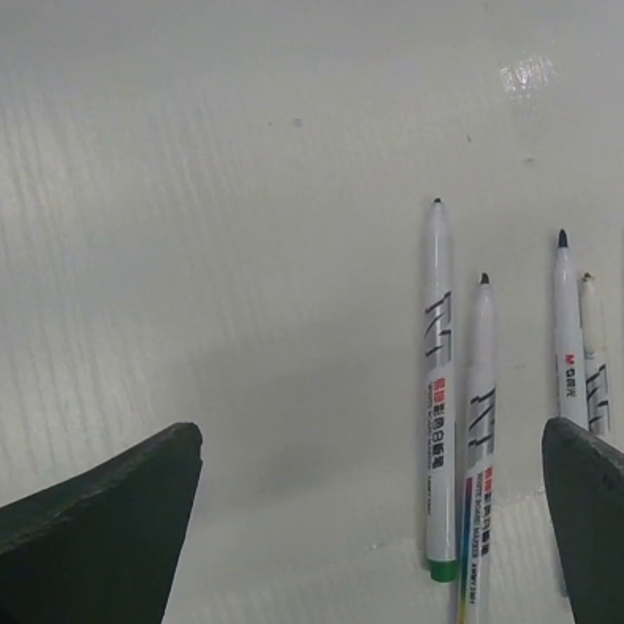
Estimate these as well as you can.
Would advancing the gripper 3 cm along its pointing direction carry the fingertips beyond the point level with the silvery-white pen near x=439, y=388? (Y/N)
N
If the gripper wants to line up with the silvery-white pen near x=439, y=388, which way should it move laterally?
Right
